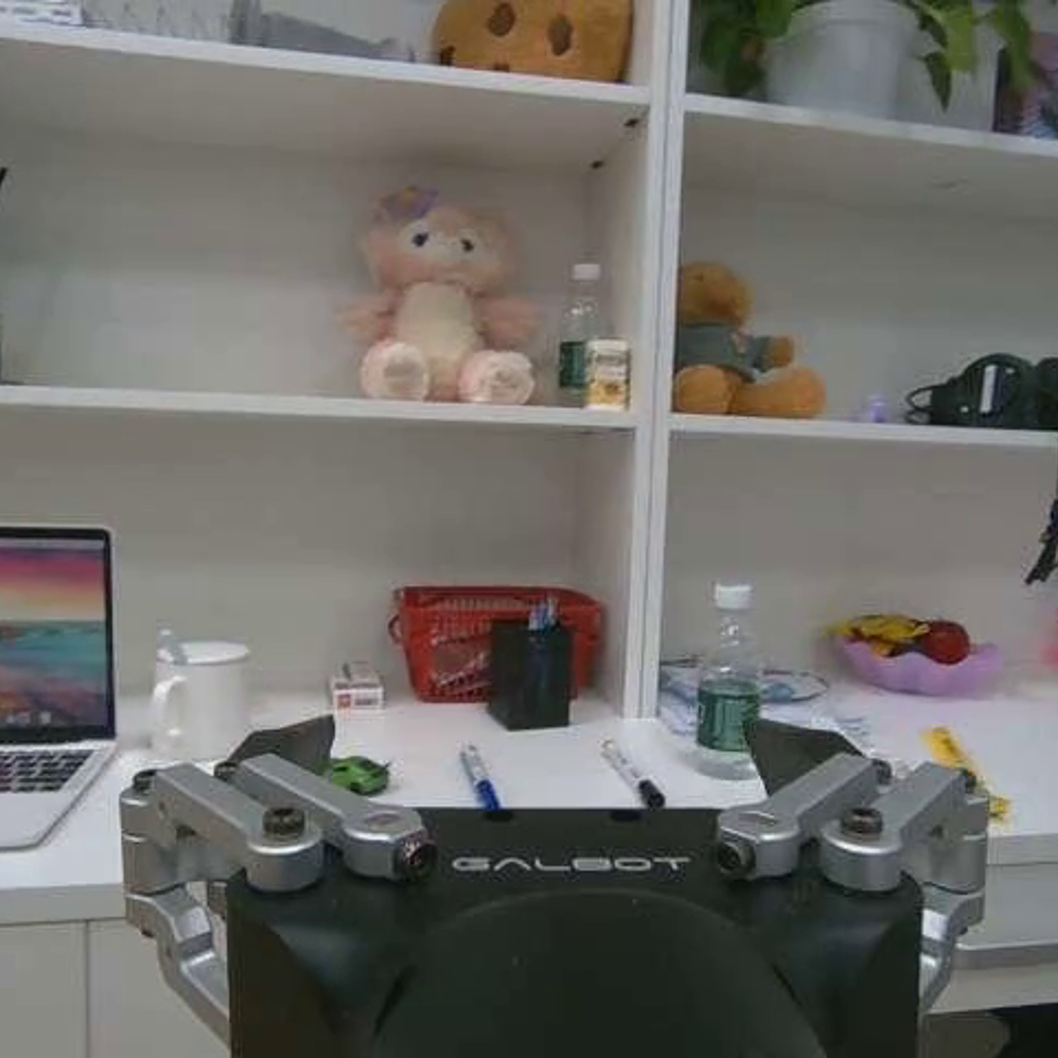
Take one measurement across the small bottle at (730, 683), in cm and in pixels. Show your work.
True size ~ 17.7 cm
Endpoints: (723, 776), (738, 585)
Size in the image = sqrt((738 - 723)**2 + (776 - 585)**2) = 192 px
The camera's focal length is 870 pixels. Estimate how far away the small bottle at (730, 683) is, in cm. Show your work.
Distance from the camera = focal length * true size / size in the image = 870 * 17.7 / 192 = 80.2 cm
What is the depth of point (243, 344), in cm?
110.0
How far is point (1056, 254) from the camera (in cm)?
129.2
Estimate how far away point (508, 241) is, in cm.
108.4
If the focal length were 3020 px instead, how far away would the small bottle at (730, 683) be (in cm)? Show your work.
Distance from the camera = focal length * true size / size in the image = 3020 * 17.7 / 192 = 278.4 cm
